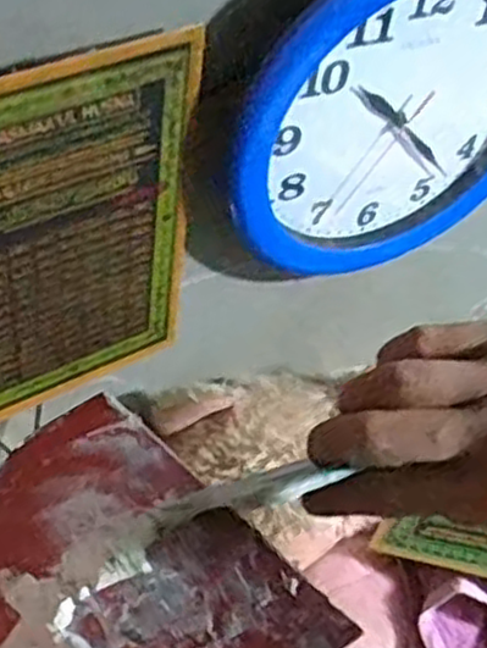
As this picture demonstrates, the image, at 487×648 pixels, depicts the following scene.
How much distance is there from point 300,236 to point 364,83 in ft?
0.446

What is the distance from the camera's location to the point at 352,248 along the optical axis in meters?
0.786

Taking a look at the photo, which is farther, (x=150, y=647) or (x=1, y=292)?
(x=1, y=292)

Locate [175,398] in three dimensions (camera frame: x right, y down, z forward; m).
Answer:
(-0.062, 0.067, 0.795)

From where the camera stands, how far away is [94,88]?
563 millimetres

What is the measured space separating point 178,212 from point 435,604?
41.4cm

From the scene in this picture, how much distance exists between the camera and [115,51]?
21.79 inches

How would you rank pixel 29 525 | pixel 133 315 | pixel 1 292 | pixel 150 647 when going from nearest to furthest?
pixel 150 647 → pixel 29 525 → pixel 1 292 → pixel 133 315

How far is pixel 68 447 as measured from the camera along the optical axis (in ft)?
1.411

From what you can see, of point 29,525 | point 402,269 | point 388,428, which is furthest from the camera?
point 402,269

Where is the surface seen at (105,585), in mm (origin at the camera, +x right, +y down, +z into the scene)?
(-56, 106, 347)

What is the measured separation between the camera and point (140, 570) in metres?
0.350

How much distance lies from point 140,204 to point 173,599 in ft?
1.234

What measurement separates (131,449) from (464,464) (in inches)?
7.28

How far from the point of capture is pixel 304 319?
0.873m

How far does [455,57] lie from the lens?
2.262 ft

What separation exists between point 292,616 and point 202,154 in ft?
1.369

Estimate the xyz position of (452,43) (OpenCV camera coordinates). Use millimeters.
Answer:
(150, -200, 676)

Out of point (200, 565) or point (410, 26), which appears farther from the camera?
point (410, 26)

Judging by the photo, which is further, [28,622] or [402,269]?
[402,269]

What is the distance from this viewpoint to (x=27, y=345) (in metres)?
0.668

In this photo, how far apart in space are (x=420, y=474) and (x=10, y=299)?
1.373 ft

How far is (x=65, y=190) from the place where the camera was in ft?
1.961
